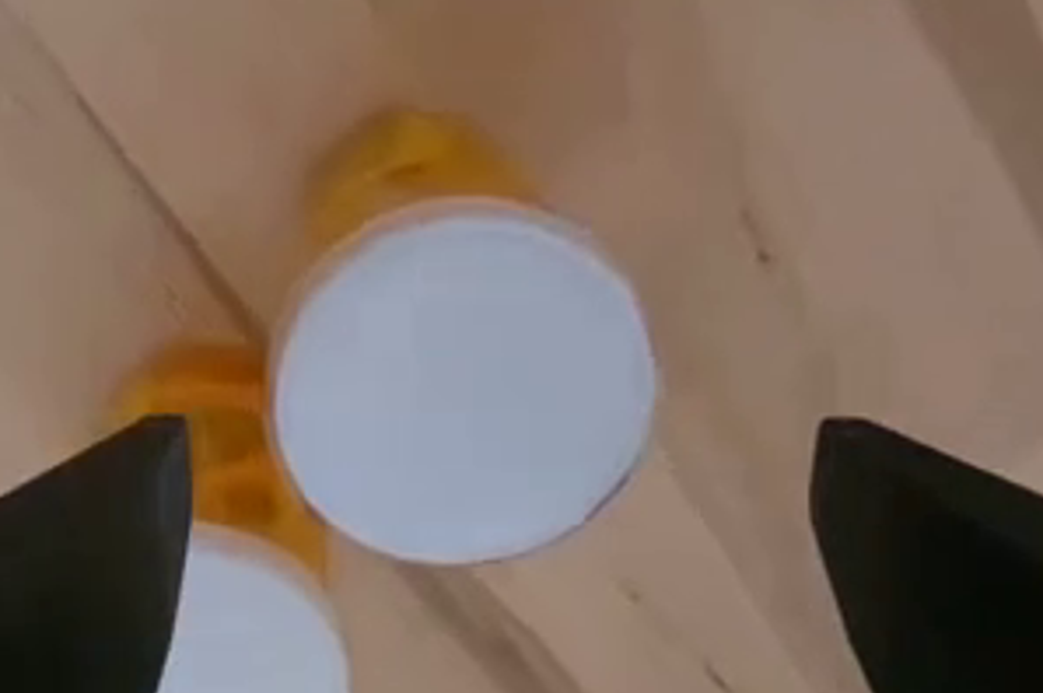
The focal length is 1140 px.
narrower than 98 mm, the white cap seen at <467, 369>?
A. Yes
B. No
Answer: A. Yes
